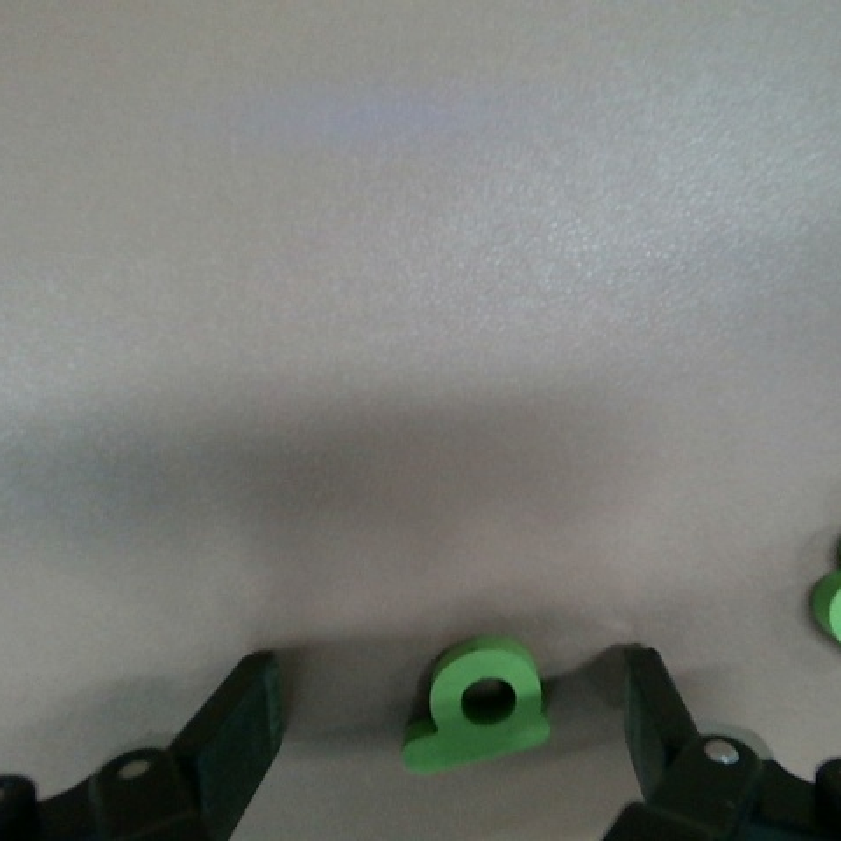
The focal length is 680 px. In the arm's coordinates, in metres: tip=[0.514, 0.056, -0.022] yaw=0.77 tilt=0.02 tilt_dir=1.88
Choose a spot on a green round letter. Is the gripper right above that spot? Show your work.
Green round letter: pixel (479, 701)
Where the gripper would land: (452, 670)
Error right in the image ≈ 0.006 m
Error up in the image ≈ 0.000 m
Image right, in the arm's axes = (cos(yaw), sin(yaw)) = (cos(0.77), sin(0.77)) = (0.718, 0.696)
Image up, in the arm's axes = (-sin(yaw), cos(yaw)) = (-0.696, 0.718)
Move = error right · image right + error up · image up = 0.006 · (0.718, 0.696) + 0.000 · (-0.696, 0.718) = (0.004, 0.004) m
Goal = tip + move = (0.514, 0.056) + (0.004, 0.004) = (0.518, 0.060) m
Length of the move = √(0.004² + 0.004²) = 0.006 m
Lined up (within 0.02 m)? 0.006 < 0.02, so yes
